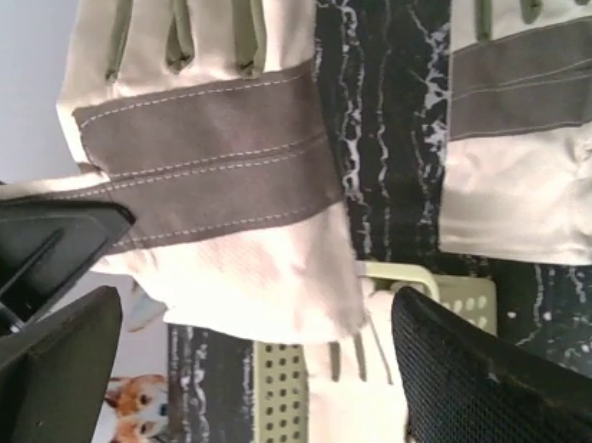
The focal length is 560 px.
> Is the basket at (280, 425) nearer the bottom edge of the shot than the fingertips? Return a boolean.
True.
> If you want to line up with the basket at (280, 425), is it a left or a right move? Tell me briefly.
The basket at (280, 425) lies to the gripper's right.
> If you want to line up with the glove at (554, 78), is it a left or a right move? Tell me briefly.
The glove at (554, 78) lies to the gripper's right.
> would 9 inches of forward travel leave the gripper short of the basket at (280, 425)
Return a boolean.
False
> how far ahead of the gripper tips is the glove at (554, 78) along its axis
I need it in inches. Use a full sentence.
Ignoring sideways offset, the glove at (554, 78) is ahead of the fingertips along the tool axis by 9.3 inches.
